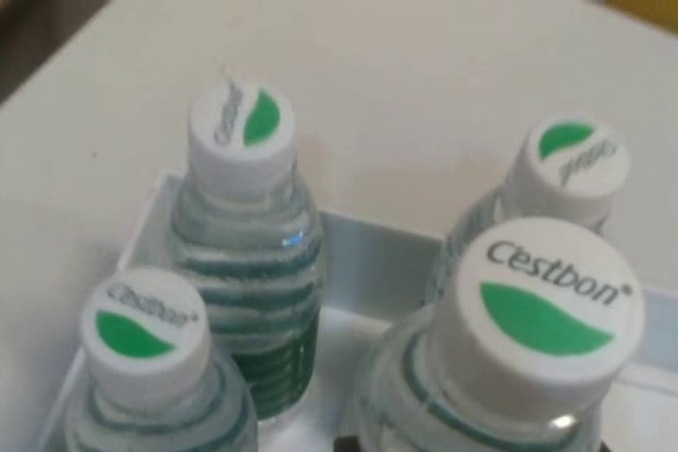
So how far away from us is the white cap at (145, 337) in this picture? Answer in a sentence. That's 20.8 cm.
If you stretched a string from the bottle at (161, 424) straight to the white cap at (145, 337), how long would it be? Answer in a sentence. They're about 3.0 cm apart.
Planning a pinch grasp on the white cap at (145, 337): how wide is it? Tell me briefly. Probably around 3.0 cm.
